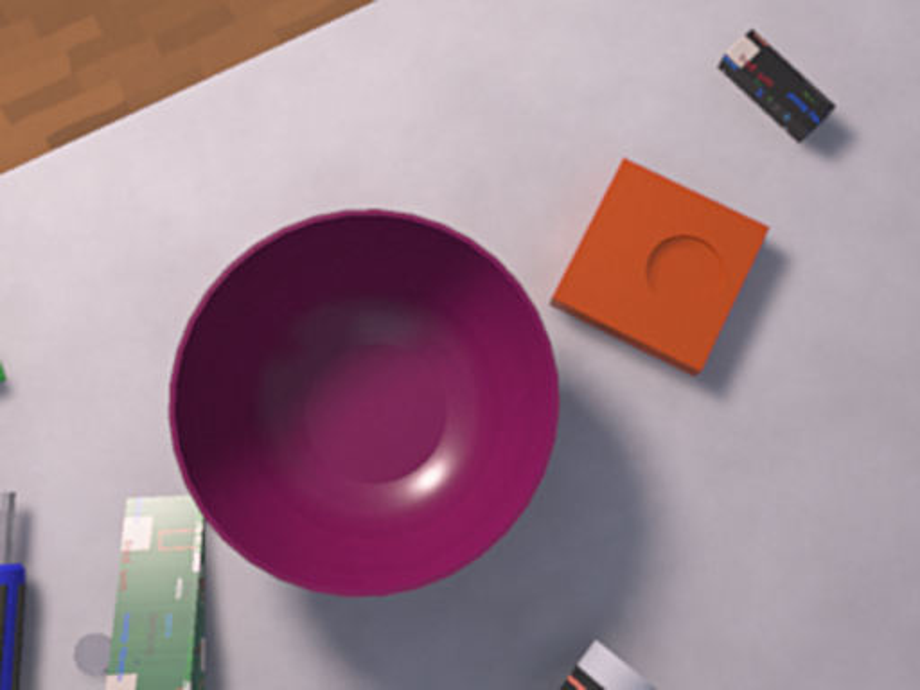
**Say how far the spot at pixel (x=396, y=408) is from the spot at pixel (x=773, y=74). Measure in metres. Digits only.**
0.28

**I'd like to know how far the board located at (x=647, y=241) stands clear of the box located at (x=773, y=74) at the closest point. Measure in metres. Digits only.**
0.06

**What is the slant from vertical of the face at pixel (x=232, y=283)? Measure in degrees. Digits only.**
16

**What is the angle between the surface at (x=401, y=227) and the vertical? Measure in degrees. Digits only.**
15

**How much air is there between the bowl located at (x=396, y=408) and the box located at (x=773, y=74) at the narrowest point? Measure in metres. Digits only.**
0.19

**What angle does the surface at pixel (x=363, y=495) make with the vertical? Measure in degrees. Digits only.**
75

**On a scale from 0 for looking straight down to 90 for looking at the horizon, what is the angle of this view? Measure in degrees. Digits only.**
11

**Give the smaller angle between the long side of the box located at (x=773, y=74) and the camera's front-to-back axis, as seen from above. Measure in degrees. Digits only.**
41

